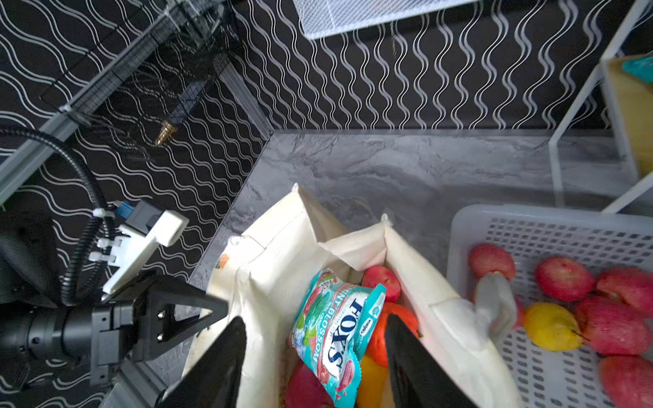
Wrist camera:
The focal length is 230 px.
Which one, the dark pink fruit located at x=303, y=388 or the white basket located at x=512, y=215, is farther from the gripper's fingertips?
the white basket

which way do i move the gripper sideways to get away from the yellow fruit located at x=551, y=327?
left

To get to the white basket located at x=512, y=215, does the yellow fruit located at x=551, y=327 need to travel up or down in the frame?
up

